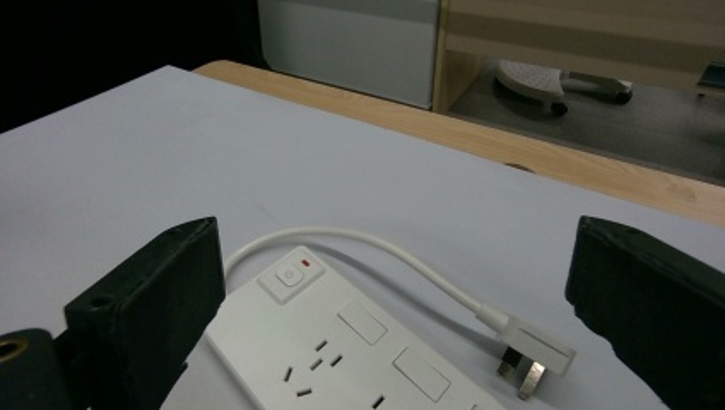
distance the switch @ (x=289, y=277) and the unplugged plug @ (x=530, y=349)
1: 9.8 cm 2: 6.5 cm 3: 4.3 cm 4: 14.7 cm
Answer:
4: 14.7 cm
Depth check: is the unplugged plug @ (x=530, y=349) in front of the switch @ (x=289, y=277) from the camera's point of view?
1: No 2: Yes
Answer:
2: Yes
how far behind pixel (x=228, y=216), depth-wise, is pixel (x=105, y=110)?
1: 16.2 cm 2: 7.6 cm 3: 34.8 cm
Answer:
1: 16.2 cm
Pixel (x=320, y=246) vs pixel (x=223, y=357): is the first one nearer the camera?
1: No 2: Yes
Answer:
1: No
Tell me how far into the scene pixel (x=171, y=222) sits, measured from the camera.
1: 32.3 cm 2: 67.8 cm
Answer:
1: 32.3 cm
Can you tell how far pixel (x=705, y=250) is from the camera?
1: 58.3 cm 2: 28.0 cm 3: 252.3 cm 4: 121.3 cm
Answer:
2: 28.0 cm
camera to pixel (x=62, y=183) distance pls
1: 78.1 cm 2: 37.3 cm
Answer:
2: 37.3 cm
